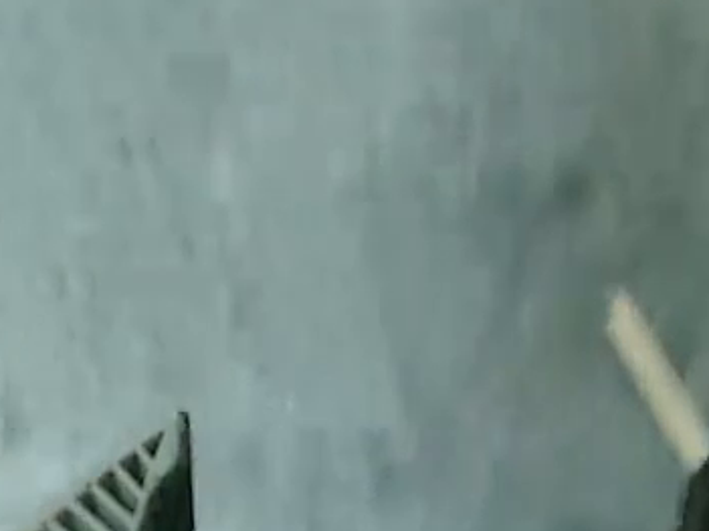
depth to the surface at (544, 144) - 0.243 metres
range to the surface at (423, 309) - 0.242 metres
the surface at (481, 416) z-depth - 0.244 metres
